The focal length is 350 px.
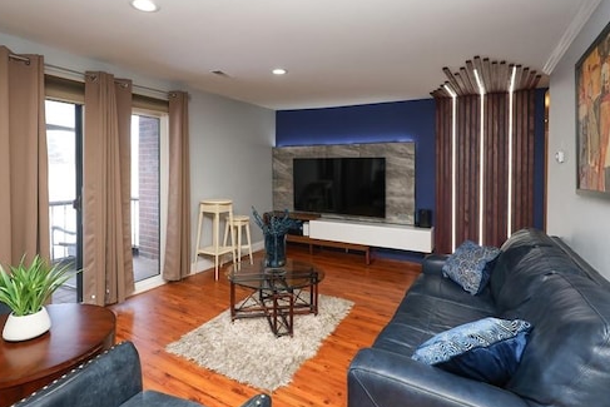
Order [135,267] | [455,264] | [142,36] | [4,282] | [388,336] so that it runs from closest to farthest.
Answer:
[4,282], [388,336], [142,36], [455,264], [135,267]

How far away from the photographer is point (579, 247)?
2454mm

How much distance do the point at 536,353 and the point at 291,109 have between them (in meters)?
5.02

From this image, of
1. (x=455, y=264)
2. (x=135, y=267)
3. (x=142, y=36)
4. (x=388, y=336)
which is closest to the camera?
(x=388, y=336)

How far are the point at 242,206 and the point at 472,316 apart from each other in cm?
356

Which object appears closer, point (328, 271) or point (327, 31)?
point (327, 31)

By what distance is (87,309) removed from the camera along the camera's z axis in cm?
175

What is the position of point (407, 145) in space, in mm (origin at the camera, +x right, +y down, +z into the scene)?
(1389, -816, 4969)

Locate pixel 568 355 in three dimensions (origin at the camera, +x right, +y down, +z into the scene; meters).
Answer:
(0.80, 0.46, 1.21)

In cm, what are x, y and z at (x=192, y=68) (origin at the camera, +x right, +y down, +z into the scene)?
(-111, -133, 324)

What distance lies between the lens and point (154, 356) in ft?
7.97

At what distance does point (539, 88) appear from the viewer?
434 cm

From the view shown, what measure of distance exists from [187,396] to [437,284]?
1.88 m

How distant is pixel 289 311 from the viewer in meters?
2.79

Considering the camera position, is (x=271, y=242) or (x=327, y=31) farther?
(x=271, y=242)

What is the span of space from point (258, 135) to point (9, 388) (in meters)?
4.69

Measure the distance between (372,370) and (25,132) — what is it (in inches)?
114

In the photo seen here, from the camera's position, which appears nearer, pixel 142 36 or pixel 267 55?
pixel 142 36

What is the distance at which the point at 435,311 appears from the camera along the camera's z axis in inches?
92.1

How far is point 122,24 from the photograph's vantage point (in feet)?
7.16

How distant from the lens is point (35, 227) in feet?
8.30

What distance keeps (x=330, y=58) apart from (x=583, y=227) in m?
2.15

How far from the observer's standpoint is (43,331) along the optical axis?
147 centimetres
